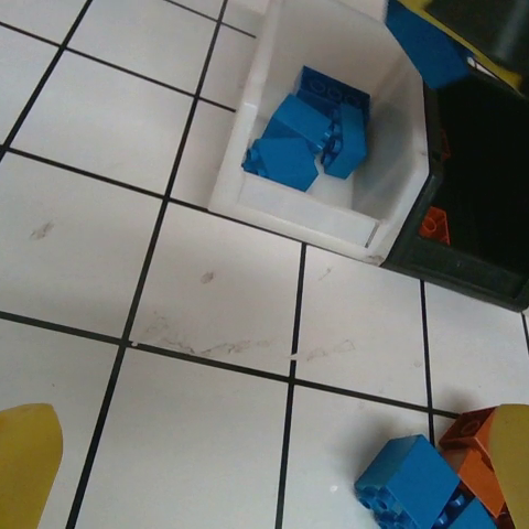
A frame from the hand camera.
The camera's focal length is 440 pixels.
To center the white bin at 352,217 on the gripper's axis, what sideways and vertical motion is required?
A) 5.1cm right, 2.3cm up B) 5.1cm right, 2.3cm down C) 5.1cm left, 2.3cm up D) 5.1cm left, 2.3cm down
B
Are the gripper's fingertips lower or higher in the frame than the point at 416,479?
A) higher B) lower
A
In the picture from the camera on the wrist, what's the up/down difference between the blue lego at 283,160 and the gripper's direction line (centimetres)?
0.7cm up
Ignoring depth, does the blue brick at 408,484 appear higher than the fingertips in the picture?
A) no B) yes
A
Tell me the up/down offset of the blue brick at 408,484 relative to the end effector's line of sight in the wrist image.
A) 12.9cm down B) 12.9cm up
A
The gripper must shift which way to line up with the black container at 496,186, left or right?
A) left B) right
B
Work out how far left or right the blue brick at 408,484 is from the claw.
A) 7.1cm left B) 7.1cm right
B
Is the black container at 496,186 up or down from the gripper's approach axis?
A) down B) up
A
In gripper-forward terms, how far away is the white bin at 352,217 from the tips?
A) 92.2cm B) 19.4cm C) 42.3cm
B
